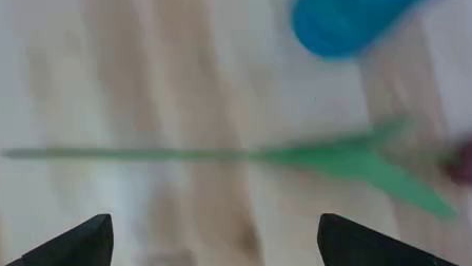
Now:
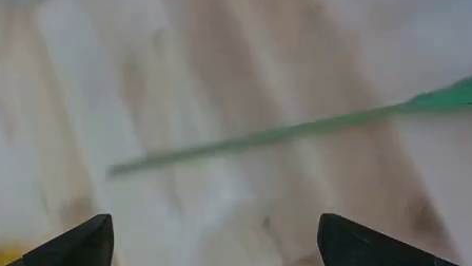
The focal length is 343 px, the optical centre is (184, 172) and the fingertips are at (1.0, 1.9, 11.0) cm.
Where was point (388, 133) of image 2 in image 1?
[240, 172]
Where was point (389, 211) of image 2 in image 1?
[226, 230]
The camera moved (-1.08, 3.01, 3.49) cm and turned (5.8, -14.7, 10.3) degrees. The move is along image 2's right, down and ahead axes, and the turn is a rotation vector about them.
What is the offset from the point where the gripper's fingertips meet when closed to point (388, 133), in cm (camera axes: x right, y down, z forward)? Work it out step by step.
Match in image 1: (240, 172)
Lens distortion: small
Corrected for the turn = (240, 172) rotated by (-5.8, 14.7, -10.3) degrees = (339, 189)
Disparity in y = 189 - 133 = 56 px
Pixels from centre = 189 - 172 = 17 px
Depth = (focal length · move down - pixels from centre · move ahead) / disparity = (343 · 3.01 - 17 · 3.49) / 56 = (1032.43 - 59.33) / 56 = 973.1 / 56 = 17.4 cm
Right of the camera = (x - centre x) · depth / focal length = (388 - 184) · 17.4 / 343 = 10.3 cm
Down from the camera = (y - centre y) · depth / focal length = (133 - 172) · 17.4 / 343 = -2.0 cm
Offset = (right, down, depth) - fingertips = (10.3, -2.0, 17.4) - (1.0, 1.9, 11.0) = (9.3, -3.9, 6.4) cm
Is that point where the fingertips would close? no
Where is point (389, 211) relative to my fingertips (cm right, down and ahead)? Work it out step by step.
Match in image 1: (226, 230)
Lens distortion: small
Corrected for the turn = (226, 230) rotated by (-5.8, 14.7, -10.3) degrees = (336, 254)
Disparity in x = 336 - 389 = -53 px
Pixels from centre = 336 - 184 = 152 px
Depth = (focal length · move right - pixels from centre · move ahead) / disparity = (343 · (-1.08) - 152 · 3.49) / (-53) = (-370.44 - 530.48) / (-53) = -900.92 / (-53) = 17.0 cm
Right of the camera ≈ 10.3 cm
Down from the camera ≈ 2.0 cm
Offset = (right, down, depth) - fingertips = (10.3, 2.0, 17.0) - (1.0, 1.9, 11.0) = (9.3, 0.1, 6.0) cm
Is that point where the fingertips would close? no
